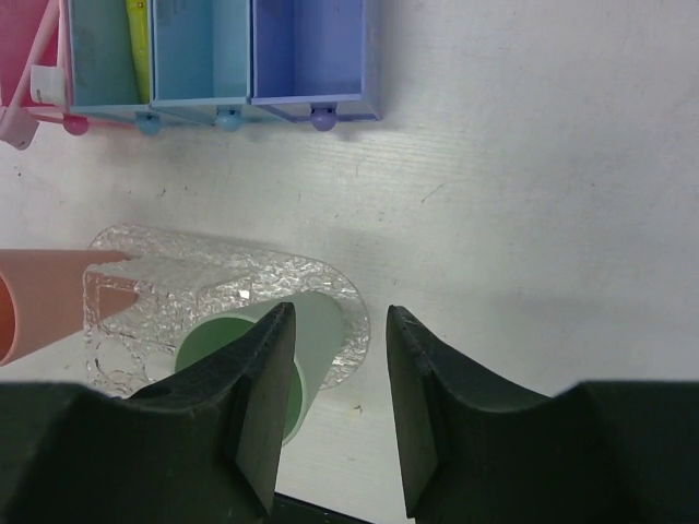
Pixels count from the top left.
Question: How far is point (205, 504) away from point (25, 43), in mm? A rough figure will do.
Answer: approximately 433 mm

Question: Which is nearer to the camera, would you say: point (205, 504) or point (366, 216)?
Answer: point (205, 504)

Question: Estimate depth: point (187, 64). Measure in mm. A rough figure will do.
Answer: approximately 325 mm

Question: what depth is point (25, 43) at
Measure in mm. A rough figure will do.
Answer: approximately 350 mm

